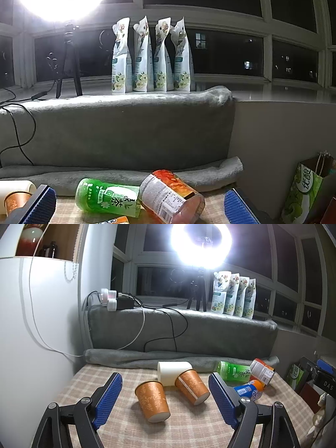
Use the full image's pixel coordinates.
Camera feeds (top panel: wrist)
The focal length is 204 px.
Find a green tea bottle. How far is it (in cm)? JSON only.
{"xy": [109, 197], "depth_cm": 33.9}
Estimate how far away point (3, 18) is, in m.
0.82
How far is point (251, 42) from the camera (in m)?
1.12
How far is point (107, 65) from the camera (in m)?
1.15
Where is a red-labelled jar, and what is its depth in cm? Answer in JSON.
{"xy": [169, 202], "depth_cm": 29.5}
